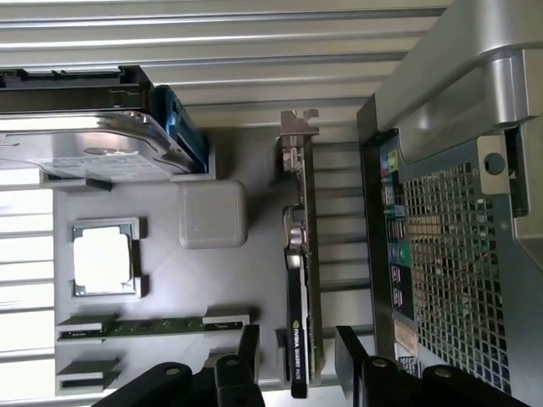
(1) What depth does the camera see the point at (389, 187) at (metres)?
Solution: approximately 0.258 meters
(2) Estimate the distance that separates the point at (344, 162) and the point at (467, 379). Answer in metres.
Solution: approximately 0.219 meters
(3) Taking depth into account, what's the distance between the point at (532, 284) and the point at (307, 30) (metres)?
Solution: approximately 0.263 meters
(4) Which object lies further away from the lens, the point at (307, 30) or the point at (413, 86)?
Solution: the point at (307, 30)
(5) distance from camera to the point at (344, 162) (metres)?
Solution: approximately 0.290 meters
